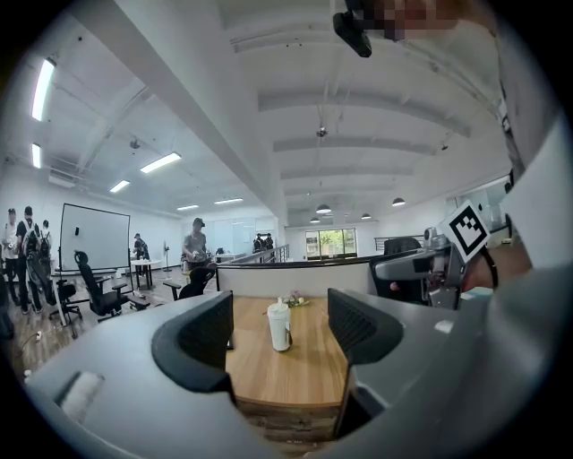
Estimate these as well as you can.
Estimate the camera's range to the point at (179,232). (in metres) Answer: 5.78 metres
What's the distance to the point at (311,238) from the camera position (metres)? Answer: 6.22 metres
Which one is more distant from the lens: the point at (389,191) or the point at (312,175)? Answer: The point at (389,191)
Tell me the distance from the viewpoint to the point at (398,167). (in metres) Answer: 3.98 metres
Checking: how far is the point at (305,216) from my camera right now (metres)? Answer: 6.46 metres
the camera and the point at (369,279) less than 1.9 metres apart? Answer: Yep
